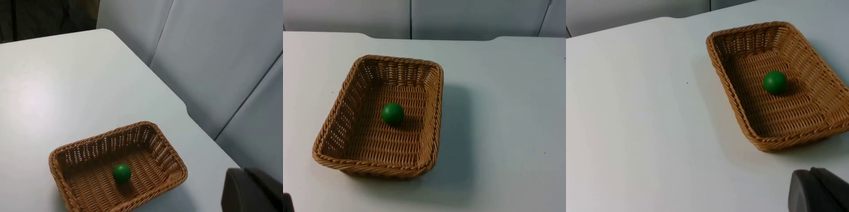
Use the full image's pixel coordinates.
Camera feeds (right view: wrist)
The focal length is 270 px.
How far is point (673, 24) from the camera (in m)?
0.714
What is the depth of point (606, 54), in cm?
63.8
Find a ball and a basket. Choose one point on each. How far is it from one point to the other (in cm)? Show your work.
Ball: at (774, 82), depth ≈ 50.2 cm
Basket: at (727, 79), depth ≈ 48.4 cm
Difference across the image ≈ 8.8 cm
Depth difference = 50.2 - 48.4 = 1.8 cm
Distance = √(difference across the image² + depth difference²) = √(8.8² + 1.8²) = 9.0 cm
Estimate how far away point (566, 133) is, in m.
0.493
